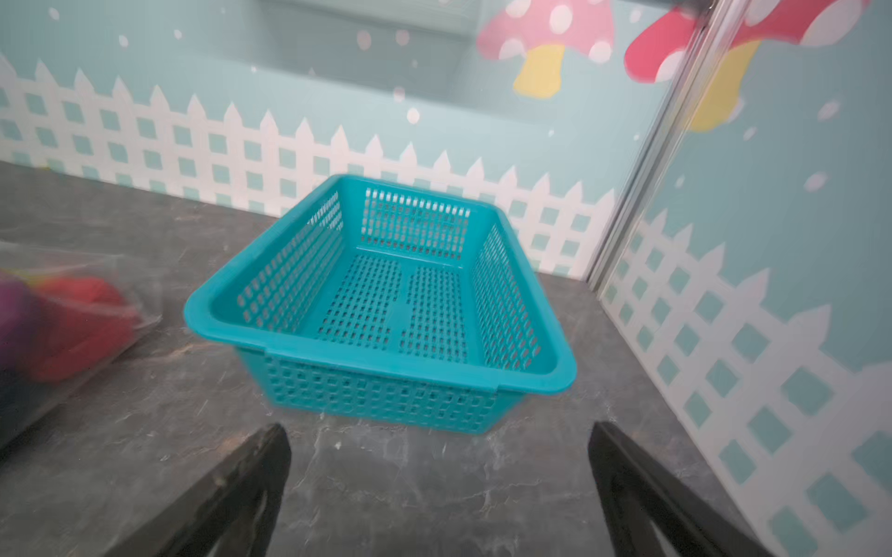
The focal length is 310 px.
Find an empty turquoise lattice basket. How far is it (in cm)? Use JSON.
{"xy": [377, 359], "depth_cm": 19.1}
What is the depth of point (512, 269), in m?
0.343
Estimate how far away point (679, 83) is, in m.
0.463
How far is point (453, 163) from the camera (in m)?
0.547
